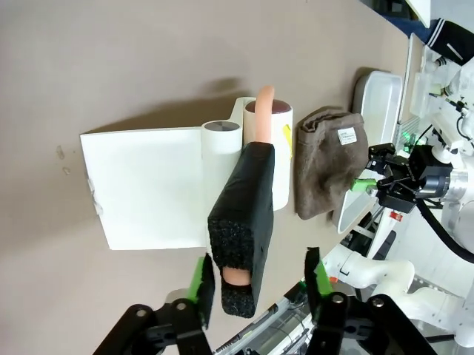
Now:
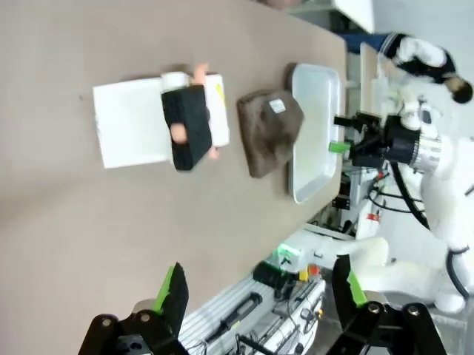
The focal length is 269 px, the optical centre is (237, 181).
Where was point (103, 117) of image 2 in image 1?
[101, 184]
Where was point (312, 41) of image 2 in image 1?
[383, 41]
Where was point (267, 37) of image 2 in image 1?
[342, 35]
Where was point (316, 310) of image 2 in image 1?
hidden
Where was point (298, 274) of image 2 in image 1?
hidden
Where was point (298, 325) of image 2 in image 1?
[306, 329]
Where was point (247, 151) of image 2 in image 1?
[299, 187]
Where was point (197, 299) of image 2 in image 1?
[217, 342]
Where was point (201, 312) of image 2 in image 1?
hidden
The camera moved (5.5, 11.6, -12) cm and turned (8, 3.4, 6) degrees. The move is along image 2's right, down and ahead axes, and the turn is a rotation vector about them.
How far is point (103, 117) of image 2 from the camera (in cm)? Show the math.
Same point in image 1: (101, 184)
Lens distortion: too large to triangulate
Depth: about 29.1 cm
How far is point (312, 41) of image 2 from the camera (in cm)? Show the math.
Same point in image 1: (383, 41)
Lens distortion: too large to triangulate
Depth: about 65.2 cm
